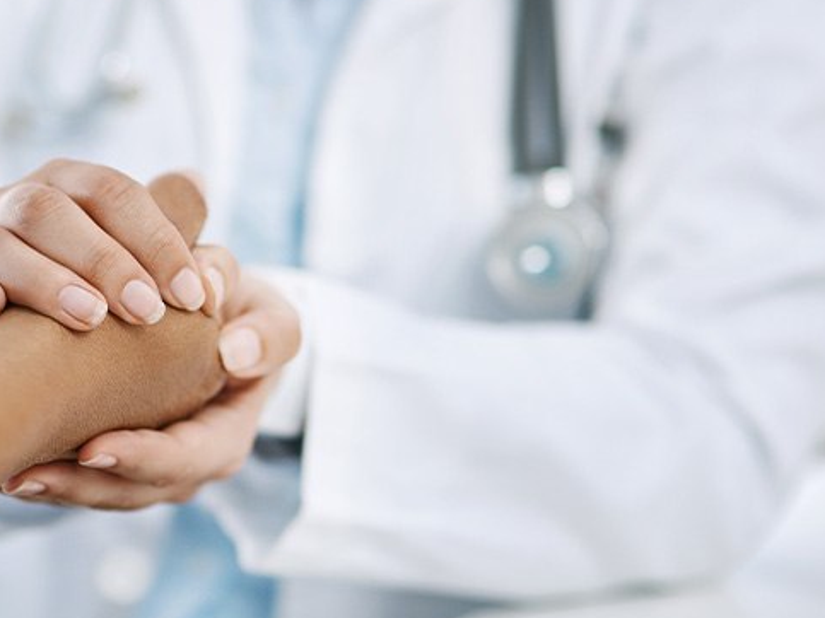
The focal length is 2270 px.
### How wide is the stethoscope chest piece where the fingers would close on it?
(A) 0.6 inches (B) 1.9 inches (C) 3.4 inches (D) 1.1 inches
B

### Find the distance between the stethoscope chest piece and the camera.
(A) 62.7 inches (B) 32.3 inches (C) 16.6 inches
B

